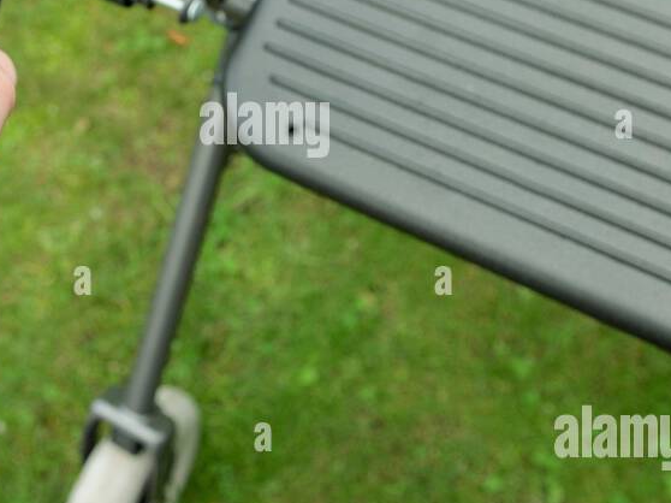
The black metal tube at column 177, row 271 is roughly 20 mm across.
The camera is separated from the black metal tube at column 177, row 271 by 818 mm.
